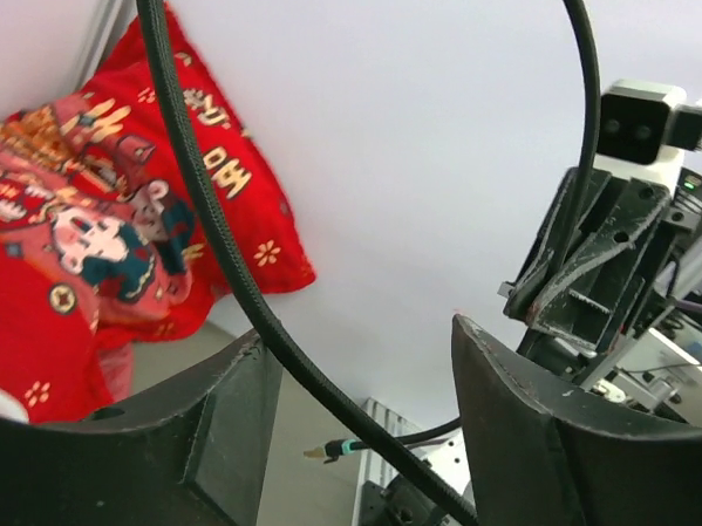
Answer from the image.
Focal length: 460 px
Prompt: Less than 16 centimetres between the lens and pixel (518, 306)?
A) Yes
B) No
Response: B)

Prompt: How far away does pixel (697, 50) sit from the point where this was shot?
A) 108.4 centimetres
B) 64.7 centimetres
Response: B)

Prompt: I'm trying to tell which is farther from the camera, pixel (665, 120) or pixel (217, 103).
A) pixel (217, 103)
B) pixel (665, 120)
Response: A)

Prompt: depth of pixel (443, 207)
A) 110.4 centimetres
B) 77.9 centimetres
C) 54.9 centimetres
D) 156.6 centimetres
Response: B)

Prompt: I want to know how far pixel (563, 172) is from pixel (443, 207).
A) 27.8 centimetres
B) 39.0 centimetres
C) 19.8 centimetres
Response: C)

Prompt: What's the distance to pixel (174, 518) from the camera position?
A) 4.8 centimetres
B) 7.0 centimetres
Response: B)

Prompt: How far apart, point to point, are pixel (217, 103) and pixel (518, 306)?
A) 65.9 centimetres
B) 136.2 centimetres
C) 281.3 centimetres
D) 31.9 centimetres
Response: A)

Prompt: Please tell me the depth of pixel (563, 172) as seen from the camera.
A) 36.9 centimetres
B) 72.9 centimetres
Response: B)

